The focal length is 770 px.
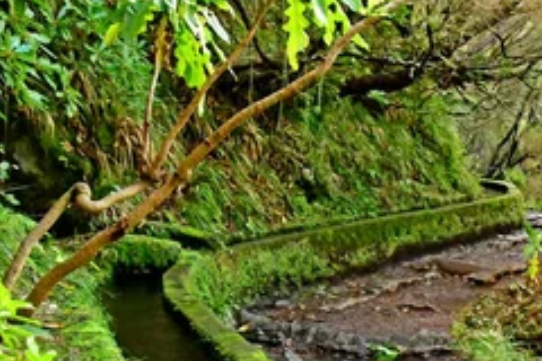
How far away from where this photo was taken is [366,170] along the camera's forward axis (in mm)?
13261

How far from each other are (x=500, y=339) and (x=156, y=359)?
3.54 meters

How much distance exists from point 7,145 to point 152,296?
1968mm

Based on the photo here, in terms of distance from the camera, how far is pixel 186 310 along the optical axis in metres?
6.68

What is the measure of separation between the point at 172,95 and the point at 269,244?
7.58 feet

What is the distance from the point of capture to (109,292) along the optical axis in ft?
24.9

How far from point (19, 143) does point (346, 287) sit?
438 centimetres

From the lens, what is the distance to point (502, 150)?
2226 cm

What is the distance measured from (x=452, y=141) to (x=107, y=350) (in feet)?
40.0

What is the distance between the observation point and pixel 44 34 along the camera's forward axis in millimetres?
5928

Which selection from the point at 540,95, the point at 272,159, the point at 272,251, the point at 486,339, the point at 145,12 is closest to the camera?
the point at 145,12

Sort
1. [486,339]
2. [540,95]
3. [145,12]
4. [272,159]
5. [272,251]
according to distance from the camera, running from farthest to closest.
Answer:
[540,95]
[272,159]
[272,251]
[486,339]
[145,12]

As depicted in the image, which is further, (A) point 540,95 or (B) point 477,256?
(A) point 540,95

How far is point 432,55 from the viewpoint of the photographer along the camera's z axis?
1206 cm

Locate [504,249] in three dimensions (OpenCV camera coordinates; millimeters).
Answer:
(4154, 1212, 13237)

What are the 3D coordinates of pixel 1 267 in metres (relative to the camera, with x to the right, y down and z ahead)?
(-1.69, 0.57, 5.15)

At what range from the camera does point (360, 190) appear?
12.8 metres

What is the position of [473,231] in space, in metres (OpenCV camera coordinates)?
(3.76, 0.94, 13.97)

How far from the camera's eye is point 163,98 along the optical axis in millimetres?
10137

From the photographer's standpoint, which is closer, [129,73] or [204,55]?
[204,55]

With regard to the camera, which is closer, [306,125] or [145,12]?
[145,12]

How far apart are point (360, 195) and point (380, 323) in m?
4.36

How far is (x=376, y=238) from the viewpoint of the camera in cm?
1161
